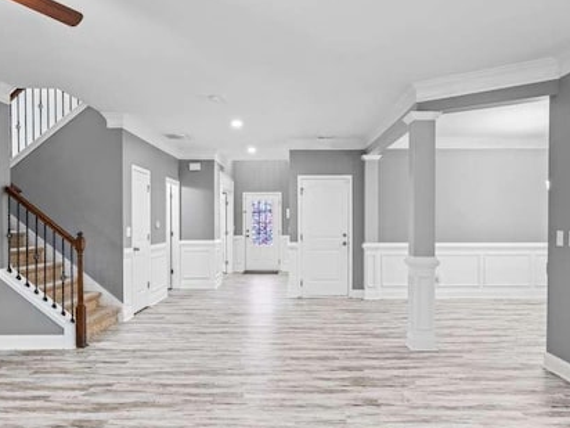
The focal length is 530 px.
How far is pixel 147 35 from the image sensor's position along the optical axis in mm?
3988

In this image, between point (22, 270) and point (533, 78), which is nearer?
point (533, 78)

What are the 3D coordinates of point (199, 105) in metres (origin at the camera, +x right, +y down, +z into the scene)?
(-1.00, -1.27, 6.36)

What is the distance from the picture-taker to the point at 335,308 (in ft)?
26.1

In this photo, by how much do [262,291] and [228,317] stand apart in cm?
281

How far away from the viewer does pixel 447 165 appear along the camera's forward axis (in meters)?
8.97

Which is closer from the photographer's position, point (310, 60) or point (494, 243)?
point (310, 60)

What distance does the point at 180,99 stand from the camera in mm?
6011

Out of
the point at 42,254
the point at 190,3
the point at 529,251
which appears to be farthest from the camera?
the point at 529,251

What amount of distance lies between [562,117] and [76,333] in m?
4.94

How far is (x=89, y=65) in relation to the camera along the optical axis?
4759mm

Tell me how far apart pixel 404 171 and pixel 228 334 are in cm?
452

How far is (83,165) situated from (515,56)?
5.15 metres

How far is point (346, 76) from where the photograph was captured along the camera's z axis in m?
5.07

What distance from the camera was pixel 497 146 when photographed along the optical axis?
8.85m

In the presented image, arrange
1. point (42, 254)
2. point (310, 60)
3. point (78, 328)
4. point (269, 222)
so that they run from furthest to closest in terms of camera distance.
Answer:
point (269, 222) → point (42, 254) → point (78, 328) → point (310, 60)

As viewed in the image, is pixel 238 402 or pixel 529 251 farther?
pixel 529 251

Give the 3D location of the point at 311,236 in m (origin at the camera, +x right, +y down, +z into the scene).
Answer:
(0.47, 0.38, 9.16)

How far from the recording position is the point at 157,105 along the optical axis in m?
6.36

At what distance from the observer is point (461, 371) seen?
4.52 m

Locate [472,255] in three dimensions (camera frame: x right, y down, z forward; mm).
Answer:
(3146, 699, 8869)

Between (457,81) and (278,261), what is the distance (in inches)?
371

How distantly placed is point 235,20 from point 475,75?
2.37 m
